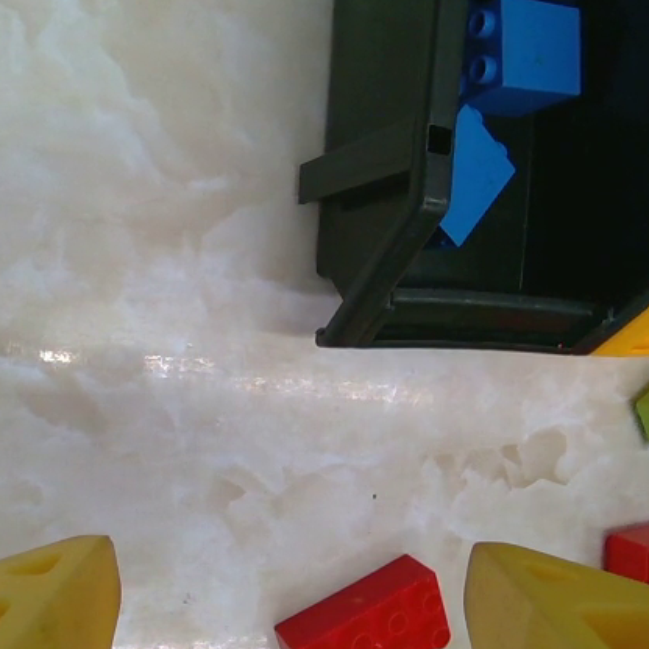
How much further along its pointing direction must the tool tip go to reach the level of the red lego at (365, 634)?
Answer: 8.8 cm.
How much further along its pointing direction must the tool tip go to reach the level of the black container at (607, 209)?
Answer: 16.0 cm.
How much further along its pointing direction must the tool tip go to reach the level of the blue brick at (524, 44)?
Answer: 17.4 cm.
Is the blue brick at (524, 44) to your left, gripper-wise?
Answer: No.
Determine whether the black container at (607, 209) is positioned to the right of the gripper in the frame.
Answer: Yes.
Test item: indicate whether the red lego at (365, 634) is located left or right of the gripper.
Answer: Right.
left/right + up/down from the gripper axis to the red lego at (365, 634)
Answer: 2.8 cm right, 12.4 cm down.
